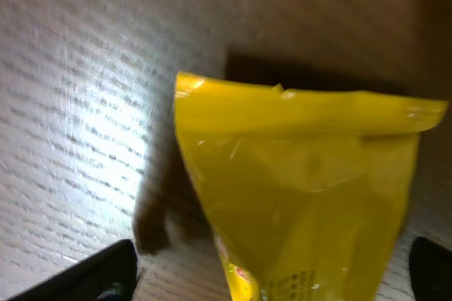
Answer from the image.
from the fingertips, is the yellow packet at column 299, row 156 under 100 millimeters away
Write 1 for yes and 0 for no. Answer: 1
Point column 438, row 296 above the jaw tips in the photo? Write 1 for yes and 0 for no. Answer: 0
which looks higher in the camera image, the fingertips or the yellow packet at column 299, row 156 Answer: the yellow packet at column 299, row 156
